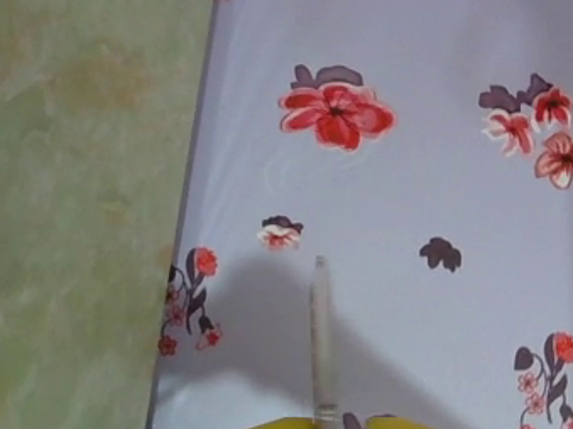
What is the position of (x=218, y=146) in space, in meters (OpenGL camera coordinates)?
(-0.070, 0.072, -0.703)

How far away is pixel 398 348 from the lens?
0.668m

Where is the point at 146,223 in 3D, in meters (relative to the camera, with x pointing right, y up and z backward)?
(-0.119, -0.008, -0.576)

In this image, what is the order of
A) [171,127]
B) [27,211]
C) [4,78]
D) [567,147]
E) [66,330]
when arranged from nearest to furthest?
[4,78] < [27,211] < [66,330] < [171,127] < [567,147]

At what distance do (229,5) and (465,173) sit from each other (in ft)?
1.003

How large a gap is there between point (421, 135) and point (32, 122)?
16.08 inches

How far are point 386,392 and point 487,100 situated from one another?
12.39 inches

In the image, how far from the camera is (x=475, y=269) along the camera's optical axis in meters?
0.661

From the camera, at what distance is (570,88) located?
0.655 metres

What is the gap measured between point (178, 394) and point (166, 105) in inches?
11.93

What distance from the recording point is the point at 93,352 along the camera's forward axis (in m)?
0.506

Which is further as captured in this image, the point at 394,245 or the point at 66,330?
the point at 394,245

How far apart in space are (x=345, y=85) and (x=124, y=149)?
0.272 m

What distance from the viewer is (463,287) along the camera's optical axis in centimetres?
66.2

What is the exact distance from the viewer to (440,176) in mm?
670

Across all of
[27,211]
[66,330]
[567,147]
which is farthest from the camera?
[567,147]

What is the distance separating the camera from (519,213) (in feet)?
2.158

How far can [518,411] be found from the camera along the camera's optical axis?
0.649m

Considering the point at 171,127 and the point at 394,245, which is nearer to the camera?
the point at 171,127

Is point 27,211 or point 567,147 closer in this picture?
point 27,211

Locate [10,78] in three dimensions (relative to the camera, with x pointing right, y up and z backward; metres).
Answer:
(-0.142, 0.071, -0.351)

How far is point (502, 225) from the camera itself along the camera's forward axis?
0.660 m

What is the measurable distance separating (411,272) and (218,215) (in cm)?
20.8
